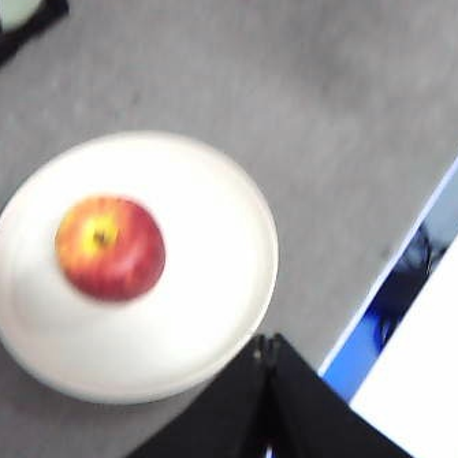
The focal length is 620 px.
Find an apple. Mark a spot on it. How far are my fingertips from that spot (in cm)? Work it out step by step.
Where the fingertips would meet: pixel (272, 378), depth ≈ 12.3 cm
Apple: pixel (110, 245), depth ≈ 40.3 cm
Forward = object depth - fingertip depth = 40.3 - 12.3 = 28.0 cm
Right of the fingertips ≈ -10.3 cm
Down from the fingertips ≈ -1.9 cm
Straight-line distance = √(forward² + right² + down²) = √(28.0² + (-10.3)² + (-1.9)²) = 29.9 cm
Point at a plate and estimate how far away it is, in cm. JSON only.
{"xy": [145, 347], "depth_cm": 42.7}
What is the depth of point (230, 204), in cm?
48.1
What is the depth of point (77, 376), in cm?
40.6
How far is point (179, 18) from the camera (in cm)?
58.0
